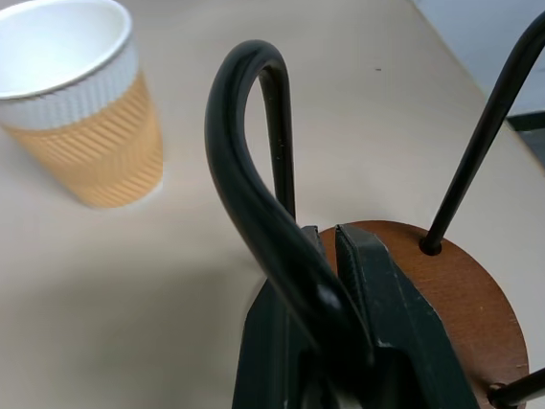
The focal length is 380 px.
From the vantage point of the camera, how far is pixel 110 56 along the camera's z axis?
0.519 feet

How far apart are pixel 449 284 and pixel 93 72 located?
0.171m

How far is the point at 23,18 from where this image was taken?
183 millimetres

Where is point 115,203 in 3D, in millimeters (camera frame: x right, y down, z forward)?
(-89, 0, 216)

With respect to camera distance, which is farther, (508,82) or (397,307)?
(508,82)

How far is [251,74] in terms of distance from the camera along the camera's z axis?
6.9cm

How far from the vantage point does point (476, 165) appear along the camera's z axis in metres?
0.125

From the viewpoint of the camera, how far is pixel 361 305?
0.216 ft

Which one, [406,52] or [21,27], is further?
[406,52]

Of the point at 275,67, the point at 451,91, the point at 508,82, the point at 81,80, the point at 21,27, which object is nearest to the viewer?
the point at 275,67

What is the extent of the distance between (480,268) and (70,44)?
0.227m

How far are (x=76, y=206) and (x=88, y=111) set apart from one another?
8.1 centimetres

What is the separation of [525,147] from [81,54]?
26.0cm

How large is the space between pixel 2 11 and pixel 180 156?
0.108m

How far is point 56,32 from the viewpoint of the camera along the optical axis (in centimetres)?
19.3

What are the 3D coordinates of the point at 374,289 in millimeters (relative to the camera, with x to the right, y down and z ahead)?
(19, 16, 68)

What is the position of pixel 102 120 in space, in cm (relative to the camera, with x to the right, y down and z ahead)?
(-7.6, -3.8, 17.1)

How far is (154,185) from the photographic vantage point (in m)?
0.224

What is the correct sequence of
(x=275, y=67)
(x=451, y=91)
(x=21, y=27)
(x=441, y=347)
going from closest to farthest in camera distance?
1. (x=441, y=347)
2. (x=275, y=67)
3. (x=21, y=27)
4. (x=451, y=91)

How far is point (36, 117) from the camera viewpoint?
0.156 metres

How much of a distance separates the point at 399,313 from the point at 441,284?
0.336ft

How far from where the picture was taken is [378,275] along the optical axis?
7.1cm

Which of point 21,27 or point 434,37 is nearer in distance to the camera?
point 21,27
